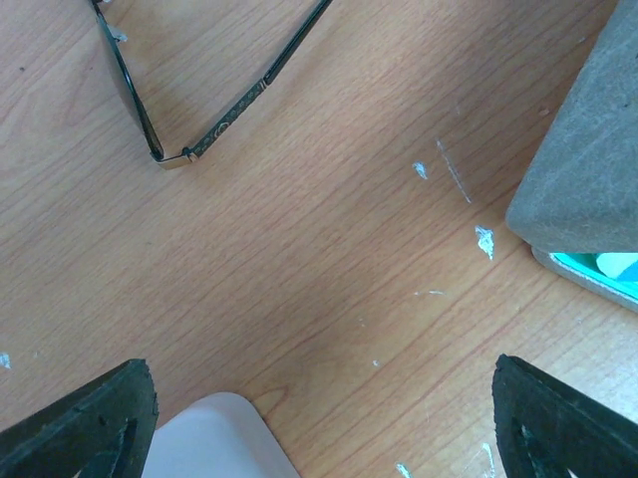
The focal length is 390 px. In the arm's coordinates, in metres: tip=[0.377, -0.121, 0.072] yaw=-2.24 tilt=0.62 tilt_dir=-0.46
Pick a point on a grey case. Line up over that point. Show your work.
Grey case: at (583, 159)
Spot straight below the gripper: (344, 353)
Error right in the image: about 0.069 m
Error up in the image: about 0.056 m
Image right, in the arm's axes = (cos(yaw), sin(yaw)) = (cos(-2.24), sin(-2.24)) = (-0.620, -0.784)
Image up, in the arm's axes = (-sin(yaw), cos(yaw)) = (0.784, -0.620)
Move = error right * image right + error up * image up = 0.069 * (-0.620, -0.784) + 0.056 * (0.784, -0.620) = (0.001, -0.089) m
New position = tip + move = (0.377, -0.121) + (0.001, -0.089) = (0.378, -0.210) m
Distance to move = sqrt(0.001^2 + (-0.089)^2) = 0.089 m
Already lined up (within 0.02 m)? 0.089 >= 0.02, so no
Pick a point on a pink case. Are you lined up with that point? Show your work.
Pink case: at (215, 438)
Spot straight below the gripper: (344, 353)
Error right in the image: about -0.040 m
Error up in the image: about -0.025 m
Image right, in the arm's axes = (cos(yaw), sin(yaw)) = (cos(-2.24), sin(-2.24)) = (-0.620, -0.784)
Image up, in the arm's axes = (-sin(yaw), cos(yaw)) = (0.784, -0.620)
Move = error right * image right + error up * image up = -0.040 * (-0.620, -0.784) + (-0.025) * (0.784, -0.620) = (0.005, 0.047) m
New position = tip + move = (0.377, -0.121) + (0.005, 0.047) = (0.382, -0.074) m
Distance to move = sqrt(0.005^2 + 0.047^2) = 0.047 m
Lined up (within 0.02 m)? 0.047 >= 0.02, so no
